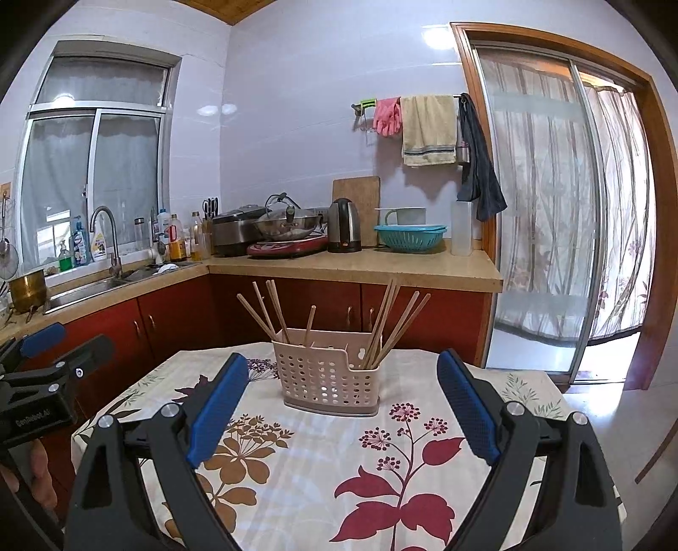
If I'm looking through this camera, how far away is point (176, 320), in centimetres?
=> About 92 centimetres from the camera.
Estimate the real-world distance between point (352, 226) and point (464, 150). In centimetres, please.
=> It comes to 60 centimetres.
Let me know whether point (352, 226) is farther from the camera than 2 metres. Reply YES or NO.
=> NO.
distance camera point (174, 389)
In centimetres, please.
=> Looks like 49 centimetres.
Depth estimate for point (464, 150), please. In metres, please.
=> The depth is 0.91 metres.
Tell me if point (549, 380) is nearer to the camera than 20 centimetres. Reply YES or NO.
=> NO.
